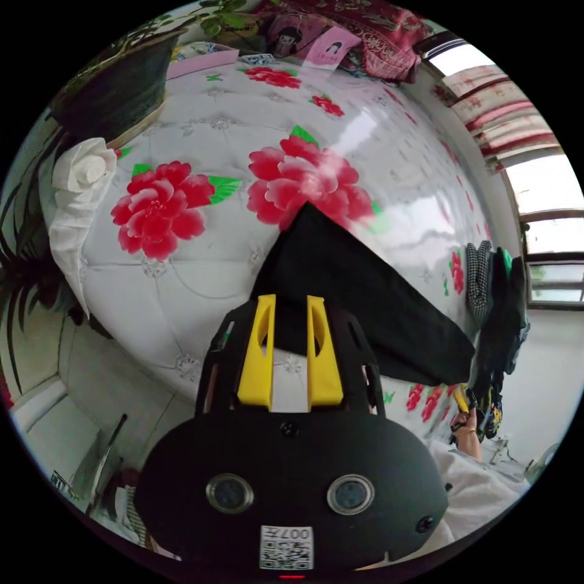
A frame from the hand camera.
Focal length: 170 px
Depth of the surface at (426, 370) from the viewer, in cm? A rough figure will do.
36 cm
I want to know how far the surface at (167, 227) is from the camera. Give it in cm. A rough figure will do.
18 cm
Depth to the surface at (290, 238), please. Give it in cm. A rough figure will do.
24 cm
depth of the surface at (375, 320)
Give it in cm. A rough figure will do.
29 cm
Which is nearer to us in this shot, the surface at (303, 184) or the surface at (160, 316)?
the surface at (160, 316)
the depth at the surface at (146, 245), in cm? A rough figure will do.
17 cm
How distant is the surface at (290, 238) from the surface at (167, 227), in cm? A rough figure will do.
17 cm
